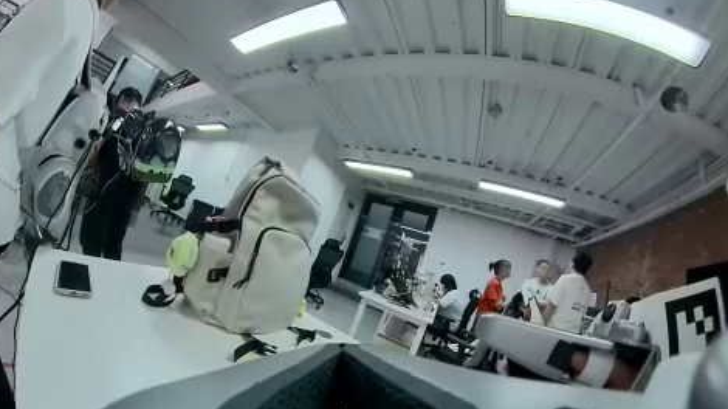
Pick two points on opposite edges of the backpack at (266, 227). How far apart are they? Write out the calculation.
Real span ~ 41.6 cm
Opposite edges: (228, 329), (289, 169)
Apparent span = sqrt((289 - 228)**2 + (329 - 169)**2) = 171 px
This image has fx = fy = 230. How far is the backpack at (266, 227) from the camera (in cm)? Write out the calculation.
Depth = focal length * real span / apparent span = 230 * 41.6 / 171 = 56.0 cm
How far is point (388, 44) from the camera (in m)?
1.779
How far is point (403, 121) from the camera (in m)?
2.948
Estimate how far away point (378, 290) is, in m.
2.119
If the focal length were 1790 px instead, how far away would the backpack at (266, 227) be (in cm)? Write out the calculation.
Depth = focal length * real span / apparent span = 1790 * 41.6 / 171 = 435.5 cm
